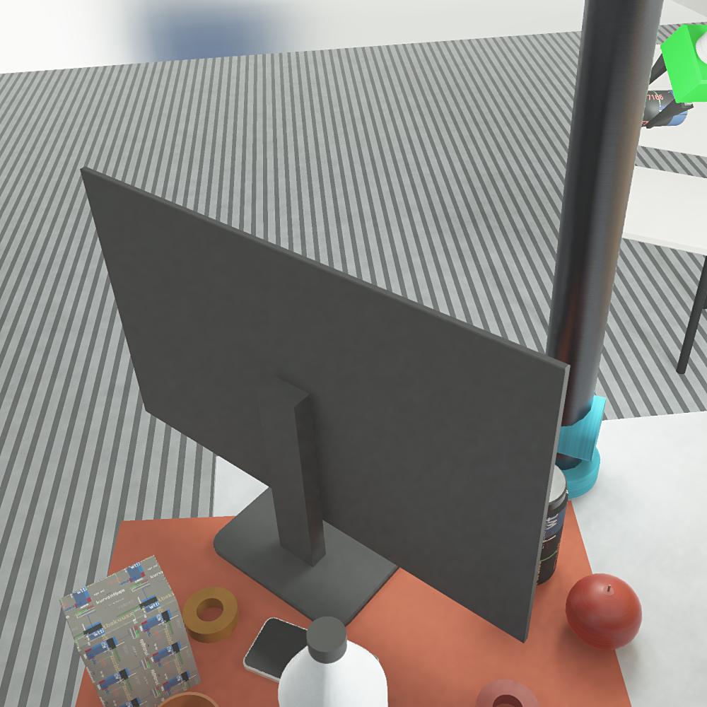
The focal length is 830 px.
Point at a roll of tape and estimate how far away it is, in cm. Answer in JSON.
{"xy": [216, 626], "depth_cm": 96.6}
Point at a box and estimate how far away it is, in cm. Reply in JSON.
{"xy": [132, 637], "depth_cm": 83.0}
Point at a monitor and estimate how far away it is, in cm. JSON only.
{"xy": [339, 413], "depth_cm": 86.7}
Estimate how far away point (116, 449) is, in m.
2.451
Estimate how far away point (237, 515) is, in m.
1.105
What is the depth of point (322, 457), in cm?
93.6
